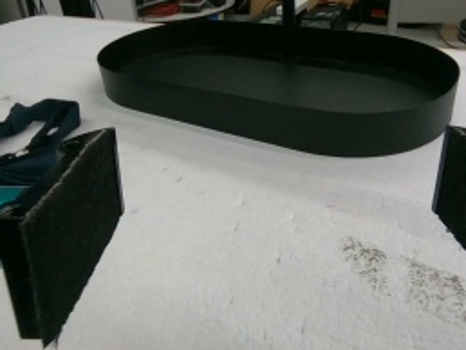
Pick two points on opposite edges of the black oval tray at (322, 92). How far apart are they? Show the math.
Real size ≈ 24.6 cm
Opposite edges: (102, 72), (453, 103)
Size in pixels = √((453 - 102)² + (103 - 72)²) = 352 px
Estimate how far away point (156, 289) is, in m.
0.158
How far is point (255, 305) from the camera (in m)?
0.148
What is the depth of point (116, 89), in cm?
30.9
